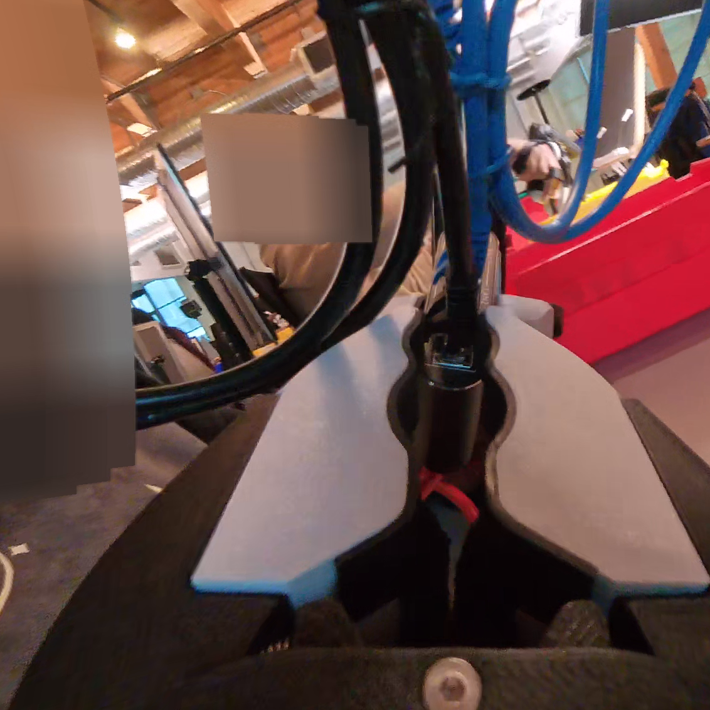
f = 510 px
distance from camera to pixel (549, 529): 0.066 m
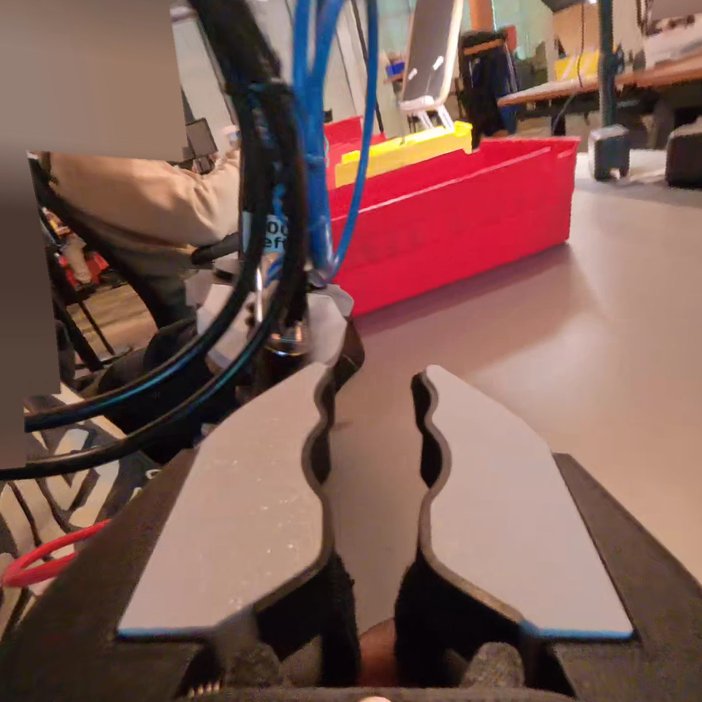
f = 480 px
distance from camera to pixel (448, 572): 0.067 m
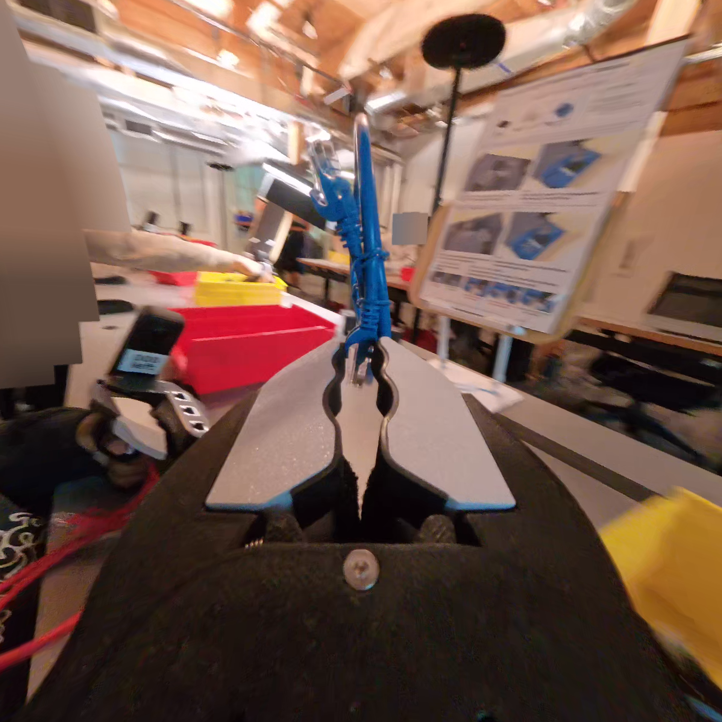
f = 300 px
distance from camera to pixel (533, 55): 2.659 m
